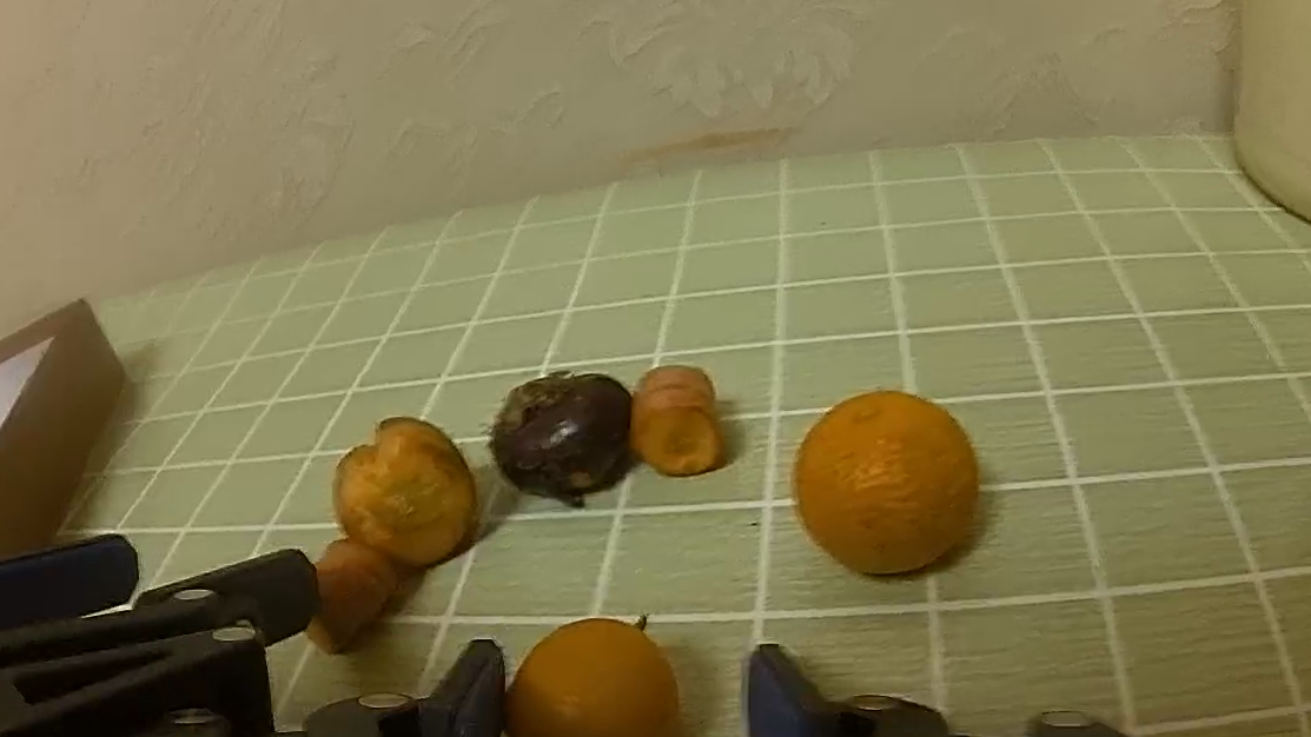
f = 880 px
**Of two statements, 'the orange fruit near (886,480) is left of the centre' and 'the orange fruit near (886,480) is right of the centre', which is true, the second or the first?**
the second

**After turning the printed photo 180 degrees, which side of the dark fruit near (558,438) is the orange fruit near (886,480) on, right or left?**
left

